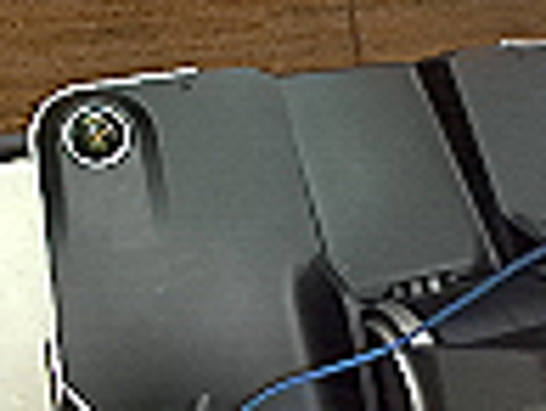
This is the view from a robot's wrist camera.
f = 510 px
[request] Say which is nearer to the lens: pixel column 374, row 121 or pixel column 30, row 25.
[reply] pixel column 374, row 121
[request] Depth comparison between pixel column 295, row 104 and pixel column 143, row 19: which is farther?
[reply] pixel column 143, row 19
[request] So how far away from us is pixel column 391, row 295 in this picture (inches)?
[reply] about 18.5 inches
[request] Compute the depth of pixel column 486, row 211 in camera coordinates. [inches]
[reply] about 20.5 inches
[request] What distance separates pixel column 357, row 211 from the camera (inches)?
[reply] about 19.6 inches
